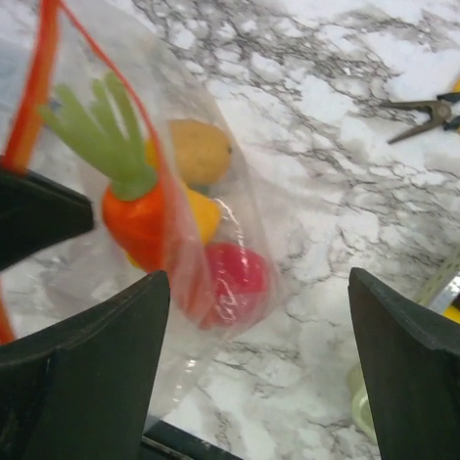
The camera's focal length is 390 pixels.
With respect to the gripper tips, the lateral displacement of the zipper at (31, 98) is 9 cm left.
The z-distance from the camera to the zipper at (31, 98) is 15 cm.
To bring the tool in line with the red apple at (238, 279), nudge it left.
